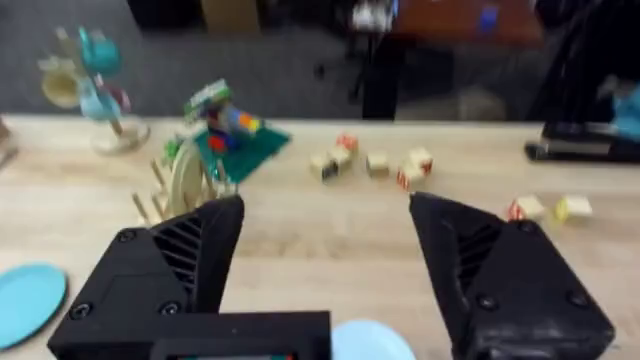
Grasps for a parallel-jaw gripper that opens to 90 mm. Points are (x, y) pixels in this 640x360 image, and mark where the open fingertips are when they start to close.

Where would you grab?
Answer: [[539, 199], [601, 233]]

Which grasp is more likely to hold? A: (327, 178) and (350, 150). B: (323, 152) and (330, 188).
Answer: B

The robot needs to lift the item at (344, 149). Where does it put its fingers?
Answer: [[328, 146], [362, 161]]

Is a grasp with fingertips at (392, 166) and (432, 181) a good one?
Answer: Yes

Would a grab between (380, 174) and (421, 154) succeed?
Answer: No

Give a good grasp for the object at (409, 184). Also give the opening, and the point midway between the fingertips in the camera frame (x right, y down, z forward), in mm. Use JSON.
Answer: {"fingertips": [[391, 184], [434, 164]], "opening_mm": 90, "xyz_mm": [145, -1, 594]}

